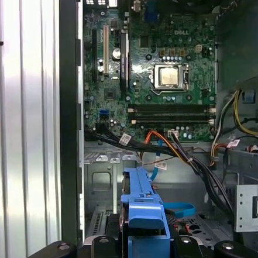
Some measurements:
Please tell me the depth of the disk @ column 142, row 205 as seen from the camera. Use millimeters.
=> 125 mm
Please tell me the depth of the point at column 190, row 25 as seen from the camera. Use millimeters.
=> 441 mm
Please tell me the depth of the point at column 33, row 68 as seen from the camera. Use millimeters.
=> 446 mm
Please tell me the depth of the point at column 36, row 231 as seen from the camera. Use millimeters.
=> 442 mm
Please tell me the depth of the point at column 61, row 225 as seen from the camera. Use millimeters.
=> 270 mm
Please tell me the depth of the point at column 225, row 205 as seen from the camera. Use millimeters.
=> 331 mm
